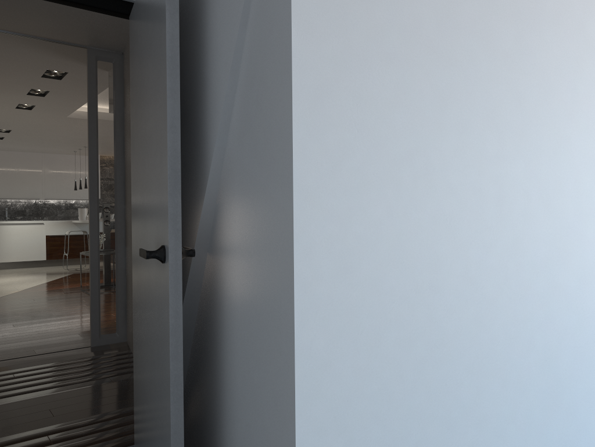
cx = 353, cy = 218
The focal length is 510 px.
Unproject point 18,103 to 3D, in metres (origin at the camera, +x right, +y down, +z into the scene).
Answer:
(-4.17, -1.43, 6.35)

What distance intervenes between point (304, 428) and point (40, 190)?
1225 centimetres

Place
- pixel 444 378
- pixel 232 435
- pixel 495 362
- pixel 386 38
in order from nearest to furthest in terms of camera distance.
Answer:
1. pixel 386 38
2. pixel 444 378
3. pixel 495 362
4. pixel 232 435

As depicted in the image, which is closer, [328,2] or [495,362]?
[328,2]

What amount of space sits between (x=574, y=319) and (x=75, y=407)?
2.73 metres

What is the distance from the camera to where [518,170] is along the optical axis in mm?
1572

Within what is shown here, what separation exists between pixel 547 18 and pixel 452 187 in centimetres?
68

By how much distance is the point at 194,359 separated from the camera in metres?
2.12

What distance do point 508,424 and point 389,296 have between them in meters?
0.61

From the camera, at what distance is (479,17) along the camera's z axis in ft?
4.88

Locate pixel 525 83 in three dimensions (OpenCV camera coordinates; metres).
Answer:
(0.53, -0.42, 1.59)

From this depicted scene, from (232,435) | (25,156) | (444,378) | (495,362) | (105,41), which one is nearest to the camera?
(444,378)

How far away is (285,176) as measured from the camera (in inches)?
48.2

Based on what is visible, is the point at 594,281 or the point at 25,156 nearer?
the point at 594,281

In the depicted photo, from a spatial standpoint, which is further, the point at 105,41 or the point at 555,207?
the point at 105,41

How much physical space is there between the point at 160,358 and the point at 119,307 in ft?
9.81

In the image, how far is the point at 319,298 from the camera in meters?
1.22

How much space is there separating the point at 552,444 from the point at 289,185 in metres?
1.23

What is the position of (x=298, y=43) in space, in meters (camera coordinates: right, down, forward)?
(-0.13, -0.41, 1.19)

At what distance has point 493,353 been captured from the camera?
1521 mm

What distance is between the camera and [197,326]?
6.79 feet

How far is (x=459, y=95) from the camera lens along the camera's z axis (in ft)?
4.76

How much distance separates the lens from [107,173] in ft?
14.3
